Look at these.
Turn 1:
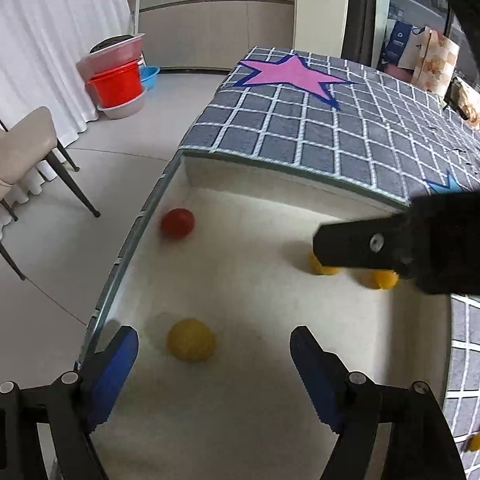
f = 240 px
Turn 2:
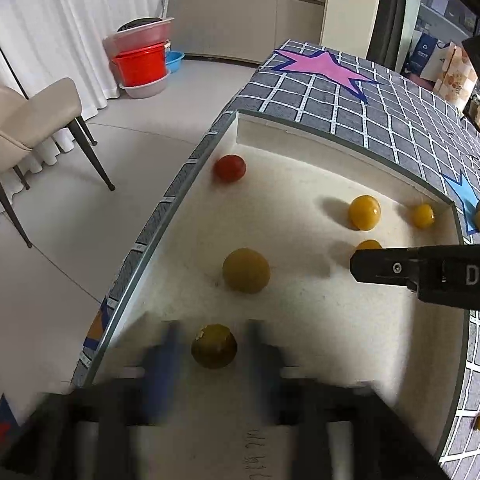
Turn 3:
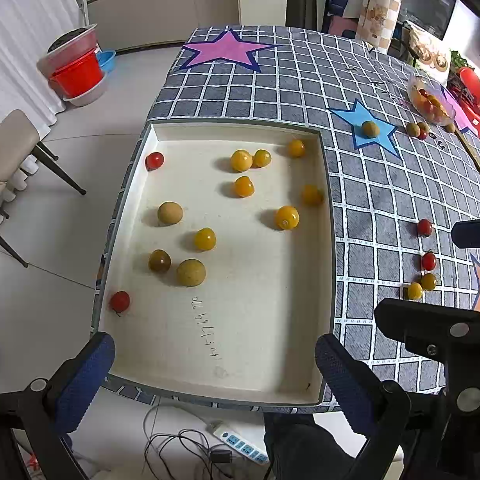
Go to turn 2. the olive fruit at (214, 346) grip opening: 2.2 cm
